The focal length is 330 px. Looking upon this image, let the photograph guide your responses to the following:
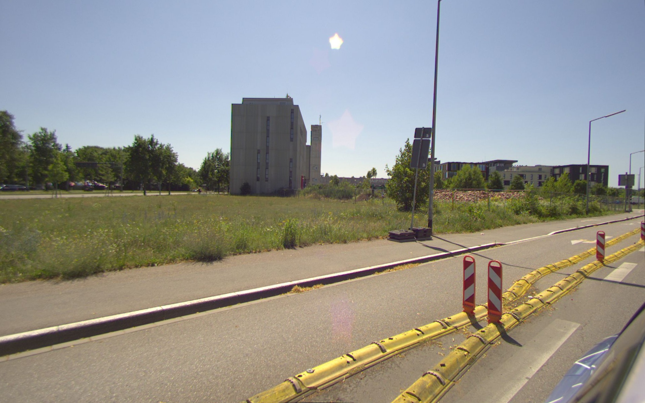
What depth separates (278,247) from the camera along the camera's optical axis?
8.01 m

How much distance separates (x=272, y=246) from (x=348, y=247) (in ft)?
6.40

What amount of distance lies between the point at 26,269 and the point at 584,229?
70.2 ft

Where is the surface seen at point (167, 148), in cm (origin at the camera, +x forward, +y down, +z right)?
(6843, -962, -3100)

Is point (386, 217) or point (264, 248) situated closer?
point (264, 248)

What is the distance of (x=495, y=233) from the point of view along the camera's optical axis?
14.0 m

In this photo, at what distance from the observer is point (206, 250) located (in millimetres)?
6672

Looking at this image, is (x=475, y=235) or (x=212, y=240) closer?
(x=212, y=240)

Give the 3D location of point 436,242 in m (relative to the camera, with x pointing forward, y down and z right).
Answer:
(10.20, 1.32, 3.63)

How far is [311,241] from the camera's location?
8.94m

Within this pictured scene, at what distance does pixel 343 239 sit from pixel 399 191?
1589 cm

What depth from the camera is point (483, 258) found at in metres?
8.19

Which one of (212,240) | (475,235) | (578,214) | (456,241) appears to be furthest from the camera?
(578,214)

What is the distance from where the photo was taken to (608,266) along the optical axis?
749cm

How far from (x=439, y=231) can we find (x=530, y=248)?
10.8 ft

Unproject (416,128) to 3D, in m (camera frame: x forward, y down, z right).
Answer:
(10.81, -2.14, 3.18)

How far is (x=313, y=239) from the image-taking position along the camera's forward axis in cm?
899

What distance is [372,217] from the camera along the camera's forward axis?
57.0ft

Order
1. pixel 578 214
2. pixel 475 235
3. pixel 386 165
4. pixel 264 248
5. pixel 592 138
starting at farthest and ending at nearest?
pixel 592 138, pixel 578 214, pixel 386 165, pixel 475 235, pixel 264 248

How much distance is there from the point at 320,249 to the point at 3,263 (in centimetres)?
579

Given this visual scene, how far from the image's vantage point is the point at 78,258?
5.26 metres

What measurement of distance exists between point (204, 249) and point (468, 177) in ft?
261

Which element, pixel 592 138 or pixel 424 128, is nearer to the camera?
pixel 424 128
